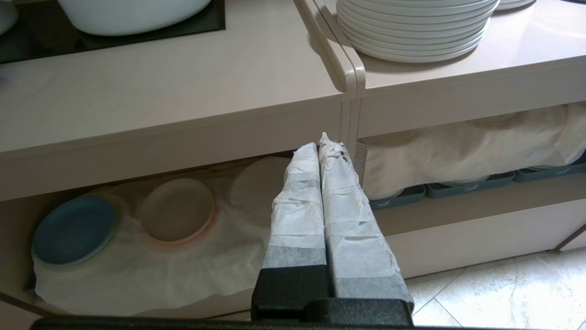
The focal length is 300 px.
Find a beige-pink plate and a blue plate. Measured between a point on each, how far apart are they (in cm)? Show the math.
Beige-pink plate: at (176, 210), depth ≈ 80.1 cm
Blue plate: at (73, 229), depth ≈ 78.0 cm
Offset across the image ≈ 27.7 cm
Depth offset = 80.1 − 78.0 = 2.1 cm
Straight-line distance = √(offset across the image² + depth offset²) = √(27.7² + 2.1²) = 27.8 cm
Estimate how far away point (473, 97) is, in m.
0.461
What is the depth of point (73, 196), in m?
0.868
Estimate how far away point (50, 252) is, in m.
0.742
